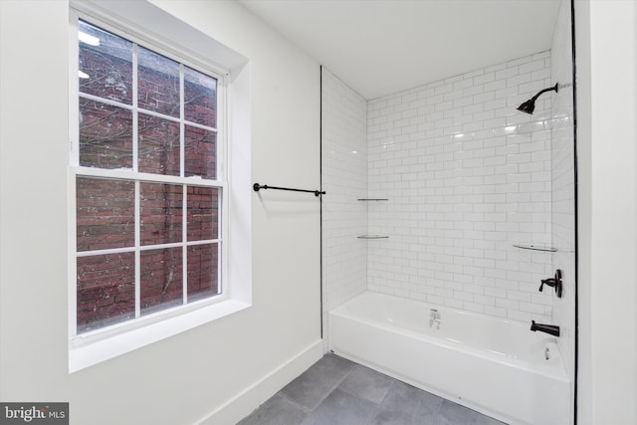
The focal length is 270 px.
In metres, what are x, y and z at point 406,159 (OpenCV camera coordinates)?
(0.94, -0.56, 2.90)

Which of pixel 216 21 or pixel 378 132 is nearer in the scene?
pixel 216 21

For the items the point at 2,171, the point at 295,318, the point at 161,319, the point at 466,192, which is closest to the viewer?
the point at 2,171

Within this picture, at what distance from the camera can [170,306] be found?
162cm

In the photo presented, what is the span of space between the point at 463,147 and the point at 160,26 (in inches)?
98.9

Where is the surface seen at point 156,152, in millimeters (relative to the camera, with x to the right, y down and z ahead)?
(-921, -340, 1544)

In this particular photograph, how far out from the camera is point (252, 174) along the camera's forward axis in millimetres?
1814

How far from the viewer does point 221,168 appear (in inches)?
73.8

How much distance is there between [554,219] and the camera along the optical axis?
2.04 metres

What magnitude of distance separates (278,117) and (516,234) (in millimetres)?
2210

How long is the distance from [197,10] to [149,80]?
467 mm

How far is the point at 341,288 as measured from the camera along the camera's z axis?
2.71 meters

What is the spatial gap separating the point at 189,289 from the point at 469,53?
278cm

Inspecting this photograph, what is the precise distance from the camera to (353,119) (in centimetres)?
294

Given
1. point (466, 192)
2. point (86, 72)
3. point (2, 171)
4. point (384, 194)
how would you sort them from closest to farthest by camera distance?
1. point (2, 171)
2. point (86, 72)
3. point (466, 192)
4. point (384, 194)

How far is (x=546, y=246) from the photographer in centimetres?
221

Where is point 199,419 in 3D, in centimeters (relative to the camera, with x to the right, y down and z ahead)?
(-65, 114, 149)

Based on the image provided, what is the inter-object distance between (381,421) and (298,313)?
896mm

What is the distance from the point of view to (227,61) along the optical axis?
5.85 feet

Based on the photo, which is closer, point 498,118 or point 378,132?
point 498,118

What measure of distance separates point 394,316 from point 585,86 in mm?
2442

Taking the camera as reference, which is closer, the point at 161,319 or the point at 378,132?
the point at 161,319

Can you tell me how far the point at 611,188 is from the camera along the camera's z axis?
959 mm
